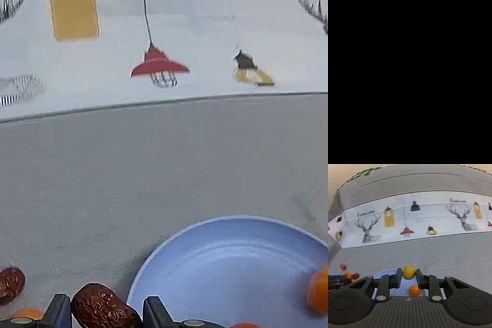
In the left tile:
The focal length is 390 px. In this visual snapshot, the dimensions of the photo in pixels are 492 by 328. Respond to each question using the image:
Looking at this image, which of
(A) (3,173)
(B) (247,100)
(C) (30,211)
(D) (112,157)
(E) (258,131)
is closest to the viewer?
(C) (30,211)

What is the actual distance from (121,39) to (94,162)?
21.2 cm

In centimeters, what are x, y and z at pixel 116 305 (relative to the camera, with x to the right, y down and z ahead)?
(-1.8, 5.4, 14.2)

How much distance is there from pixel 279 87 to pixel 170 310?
0.382 m

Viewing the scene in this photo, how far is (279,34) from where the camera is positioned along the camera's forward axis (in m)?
0.590

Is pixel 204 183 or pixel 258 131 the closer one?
pixel 204 183

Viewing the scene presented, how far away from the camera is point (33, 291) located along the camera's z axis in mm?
262

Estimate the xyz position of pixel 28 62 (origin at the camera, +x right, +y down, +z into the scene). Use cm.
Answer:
(-16.7, -13.3, 46.5)

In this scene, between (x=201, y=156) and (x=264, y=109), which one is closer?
(x=201, y=156)

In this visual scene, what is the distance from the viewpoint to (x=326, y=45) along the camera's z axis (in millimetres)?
624

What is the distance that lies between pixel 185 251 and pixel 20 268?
12.8 centimetres

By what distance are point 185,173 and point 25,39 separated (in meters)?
0.275

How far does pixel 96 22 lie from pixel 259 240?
0.354 meters

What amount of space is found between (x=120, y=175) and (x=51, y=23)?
250 mm

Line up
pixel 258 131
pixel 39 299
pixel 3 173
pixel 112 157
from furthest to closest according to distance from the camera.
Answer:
1. pixel 258 131
2. pixel 112 157
3. pixel 3 173
4. pixel 39 299

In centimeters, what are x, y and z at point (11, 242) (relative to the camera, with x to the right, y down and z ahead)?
(-12.1, 6.2, 29.0)

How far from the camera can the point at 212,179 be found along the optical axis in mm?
380

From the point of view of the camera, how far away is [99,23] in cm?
49.8

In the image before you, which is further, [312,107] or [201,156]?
[312,107]

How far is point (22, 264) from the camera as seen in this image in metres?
0.278

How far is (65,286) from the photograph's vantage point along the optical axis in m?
0.271

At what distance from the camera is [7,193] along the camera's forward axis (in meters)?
0.329

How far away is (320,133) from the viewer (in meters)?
0.470
